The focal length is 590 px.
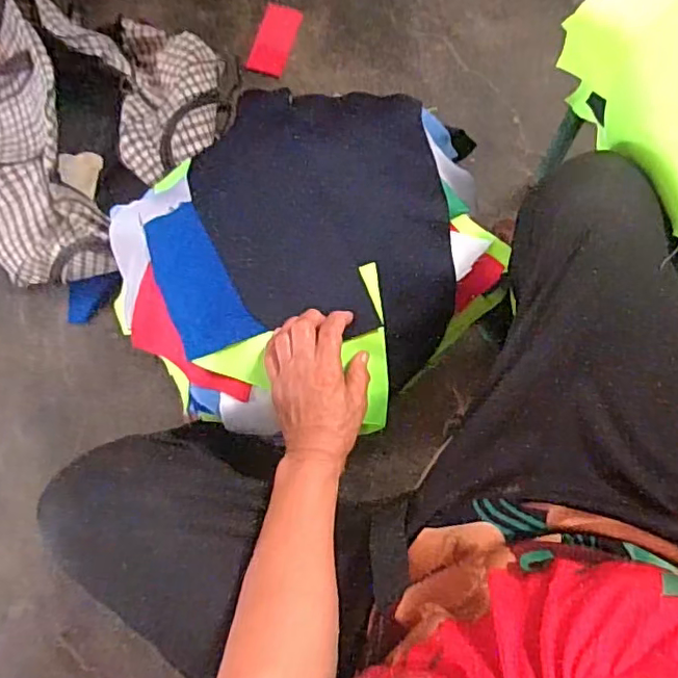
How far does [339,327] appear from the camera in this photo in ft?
1.772

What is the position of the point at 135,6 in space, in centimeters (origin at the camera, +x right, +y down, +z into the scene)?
(-35.0, -57.9, 106.6)

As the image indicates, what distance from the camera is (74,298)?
0.986 meters

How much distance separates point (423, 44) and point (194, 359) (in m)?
0.680

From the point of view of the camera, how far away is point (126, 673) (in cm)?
94.0

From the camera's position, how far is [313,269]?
1.952 feet

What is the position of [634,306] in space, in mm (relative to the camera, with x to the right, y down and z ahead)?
(221, -25, 425)

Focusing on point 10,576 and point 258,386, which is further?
point 10,576

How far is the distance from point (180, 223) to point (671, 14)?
46.5 centimetres

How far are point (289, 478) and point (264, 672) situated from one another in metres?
0.140

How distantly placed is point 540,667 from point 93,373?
910mm

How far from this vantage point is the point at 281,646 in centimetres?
41.2

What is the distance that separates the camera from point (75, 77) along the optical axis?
976mm

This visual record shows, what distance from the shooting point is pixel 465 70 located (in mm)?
934

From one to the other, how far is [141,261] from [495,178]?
0.525 metres

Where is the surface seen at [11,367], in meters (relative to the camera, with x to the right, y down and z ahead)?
(-0.534, 0.047, 1.036)

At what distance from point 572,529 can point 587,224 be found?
0.223 meters

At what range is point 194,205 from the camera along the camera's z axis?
1.991 feet

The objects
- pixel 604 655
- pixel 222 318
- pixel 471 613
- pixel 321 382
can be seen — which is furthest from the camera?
pixel 222 318

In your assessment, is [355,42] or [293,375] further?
[355,42]

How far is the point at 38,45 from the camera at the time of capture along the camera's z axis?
3.169 ft

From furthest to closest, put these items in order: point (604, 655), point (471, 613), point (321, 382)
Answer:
1. point (321, 382)
2. point (471, 613)
3. point (604, 655)

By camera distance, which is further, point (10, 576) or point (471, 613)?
point (10, 576)
